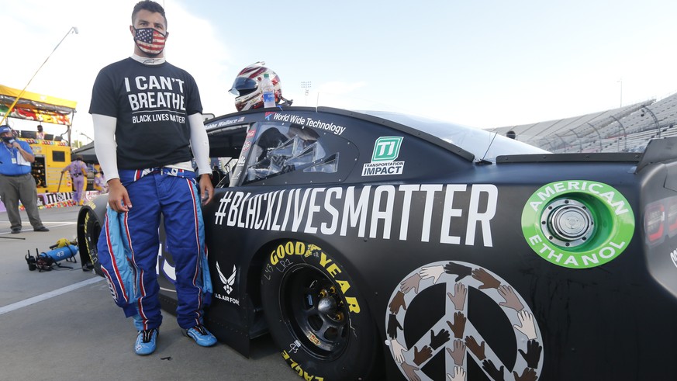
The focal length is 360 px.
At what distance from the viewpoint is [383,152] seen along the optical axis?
4.83ft

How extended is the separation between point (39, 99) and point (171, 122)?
14414 millimetres

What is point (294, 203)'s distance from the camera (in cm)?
165

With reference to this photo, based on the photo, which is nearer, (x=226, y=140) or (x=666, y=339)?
(x=666, y=339)

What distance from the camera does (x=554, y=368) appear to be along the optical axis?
3.34 ft

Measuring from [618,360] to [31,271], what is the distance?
4.87 meters

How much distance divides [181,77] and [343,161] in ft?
4.11

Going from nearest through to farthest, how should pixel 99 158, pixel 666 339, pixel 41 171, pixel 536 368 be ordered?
pixel 666 339, pixel 536 368, pixel 99 158, pixel 41 171

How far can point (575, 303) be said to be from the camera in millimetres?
984

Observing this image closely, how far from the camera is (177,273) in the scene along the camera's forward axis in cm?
207

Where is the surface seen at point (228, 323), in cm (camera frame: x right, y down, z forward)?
(-61, 73, 201)

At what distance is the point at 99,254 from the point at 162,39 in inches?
49.9

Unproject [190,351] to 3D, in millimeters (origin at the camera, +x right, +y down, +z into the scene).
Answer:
(-853, 924, 2096)

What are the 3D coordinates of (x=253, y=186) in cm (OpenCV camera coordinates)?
(-45, -2, 195)

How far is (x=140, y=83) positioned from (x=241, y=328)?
4.73 feet

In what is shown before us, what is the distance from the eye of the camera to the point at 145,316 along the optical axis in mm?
2105

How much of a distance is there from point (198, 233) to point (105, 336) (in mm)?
993

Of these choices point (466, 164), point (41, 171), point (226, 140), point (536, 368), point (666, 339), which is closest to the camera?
point (666, 339)

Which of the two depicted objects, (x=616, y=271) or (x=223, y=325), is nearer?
(x=616, y=271)

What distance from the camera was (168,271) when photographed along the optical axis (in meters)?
2.36

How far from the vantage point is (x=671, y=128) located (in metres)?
13.8

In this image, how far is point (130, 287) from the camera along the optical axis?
207 centimetres

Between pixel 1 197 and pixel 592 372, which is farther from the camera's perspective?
pixel 1 197
